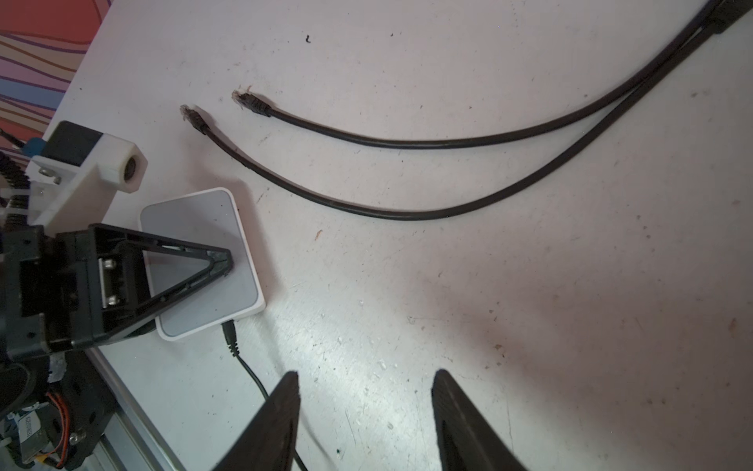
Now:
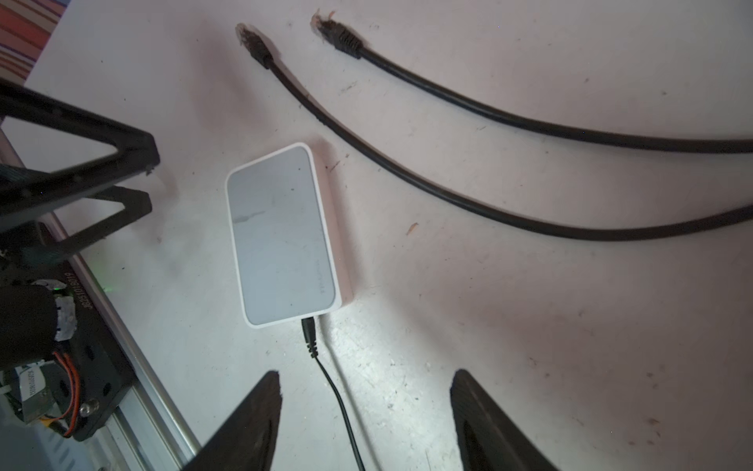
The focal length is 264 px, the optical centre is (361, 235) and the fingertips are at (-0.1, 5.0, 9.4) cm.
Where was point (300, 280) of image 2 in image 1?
[223, 291]
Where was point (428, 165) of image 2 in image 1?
[324, 185]
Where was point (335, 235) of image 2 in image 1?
[258, 251]
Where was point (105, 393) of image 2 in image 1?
[91, 421]
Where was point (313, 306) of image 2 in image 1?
[232, 310]
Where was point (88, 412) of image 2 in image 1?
[76, 440]
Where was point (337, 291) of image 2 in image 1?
[260, 294]
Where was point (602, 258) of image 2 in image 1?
[448, 230]
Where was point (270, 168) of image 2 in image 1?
[189, 205]
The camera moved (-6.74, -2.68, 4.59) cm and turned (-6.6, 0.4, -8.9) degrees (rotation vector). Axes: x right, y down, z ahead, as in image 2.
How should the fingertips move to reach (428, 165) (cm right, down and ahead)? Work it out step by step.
Match in image 1: (324, 185)
Lens distortion: small
With the camera's turn undone = (324, 185) rotated by (6.6, -0.4, 8.9) degrees = (332, 147)
Disparity in x = 332 − 428 = -96 px
Pixels from centre = 332 − 361 = -29 px
Depth = (focal length × move right − pixels from centre × move ahead) / disparity = (264 × (-6.74) − (-29) × 4.59) / (-96) = (-1779.36 − (-133.11)) / (-96) = -1646.25 / (-96) = 17.1 cm
Right of the camera ≈ 4.4 cm
Down from the camera ≈ -4.3 cm
From the fingertips = (right, down, depth) − fingertips = (4.4, -4.3, 17.1) − (-0.1, 5.0, 9.4) = (4.5, -9.3, 7.7) cm
Between the fingers? no
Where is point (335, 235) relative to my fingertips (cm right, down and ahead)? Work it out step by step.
Match in image 1: (258, 251)
Lens distortion: small
With the camera's turn undone = (258, 251) rotated by (6.6, -0.4, 8.9) degrees = (257, 204)
Disparity in x = 257 − 335 = -78 px
Pixels from centre = 257 − 361 = -104 px
Depth = (focal length × move right − pixels from centre × move ahead) / disparity = (264 × (-6.74) − (-104) × 4.59) / (-78) = (-1779.36 − (-477.36)) / (-78) = -1302 / (-78) = 16.7 cm
Right of the camera = (x − centre x) × depth / focal length = (335 − 361) × 16.7 / 264 = -1.6 cm
Down from the camera = (y − centre y) × depth / focal length = (235 − 235) × 16.7 / 264 = 0.0 cm
From the fingertips = (right, down, depth) − fingertips = (-1.6, 0.0, 16.7) − (-0.1, 5.0, 9.4) = (-1.5, -5.0, 7.3) cm
Between the fingers? no
